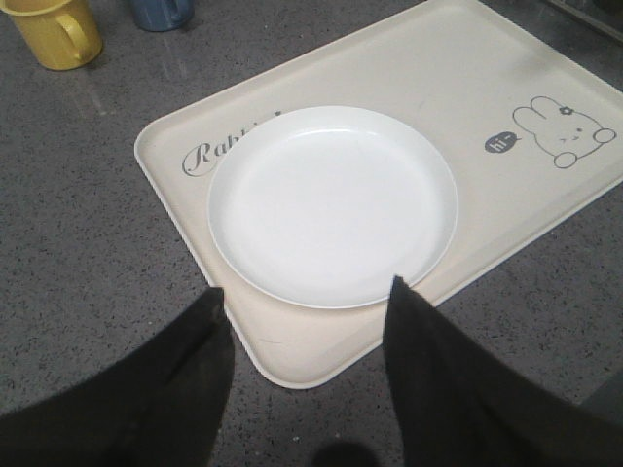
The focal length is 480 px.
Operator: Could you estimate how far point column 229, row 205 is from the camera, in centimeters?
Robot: About 36.5 cm.
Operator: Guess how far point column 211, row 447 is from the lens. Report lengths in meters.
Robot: About 0.103 m.
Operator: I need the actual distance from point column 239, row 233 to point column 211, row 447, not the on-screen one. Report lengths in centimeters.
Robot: About 25.5 cm.
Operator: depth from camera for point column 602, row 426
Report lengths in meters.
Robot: About 0.065 m.
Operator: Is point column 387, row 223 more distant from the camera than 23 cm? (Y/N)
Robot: Y.
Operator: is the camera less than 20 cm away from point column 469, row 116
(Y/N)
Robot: N.
